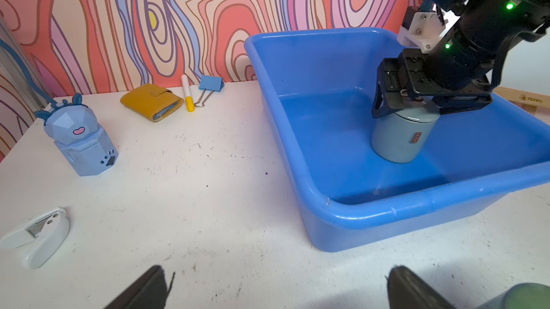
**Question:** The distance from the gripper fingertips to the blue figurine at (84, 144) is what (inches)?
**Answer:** 14.2

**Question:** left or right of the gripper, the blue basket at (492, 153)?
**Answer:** right

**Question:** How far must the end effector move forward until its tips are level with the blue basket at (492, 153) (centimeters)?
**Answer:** 21.2

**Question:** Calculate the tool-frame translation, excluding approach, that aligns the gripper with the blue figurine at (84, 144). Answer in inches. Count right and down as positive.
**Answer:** [-10.6, 2.2]

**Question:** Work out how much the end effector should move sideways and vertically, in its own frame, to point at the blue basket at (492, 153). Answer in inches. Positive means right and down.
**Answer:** [11.3, 2.3]

